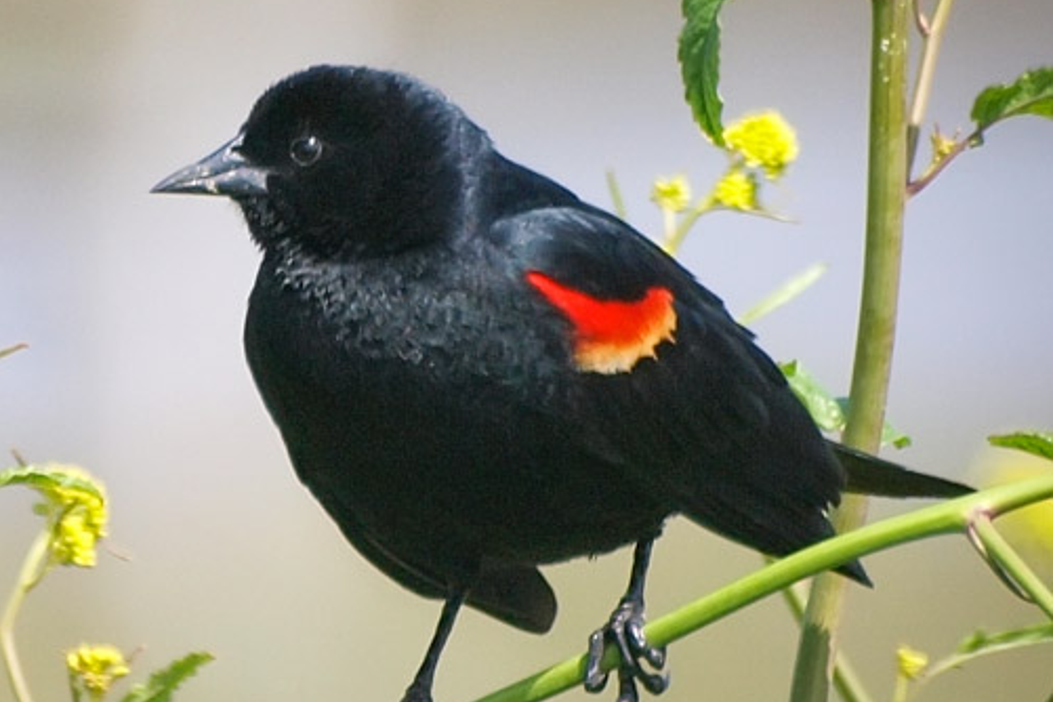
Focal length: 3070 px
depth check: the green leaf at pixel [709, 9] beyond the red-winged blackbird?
no
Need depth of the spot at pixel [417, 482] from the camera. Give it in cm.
61.3
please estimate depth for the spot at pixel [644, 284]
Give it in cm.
62.9
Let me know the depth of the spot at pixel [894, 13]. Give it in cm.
50.2
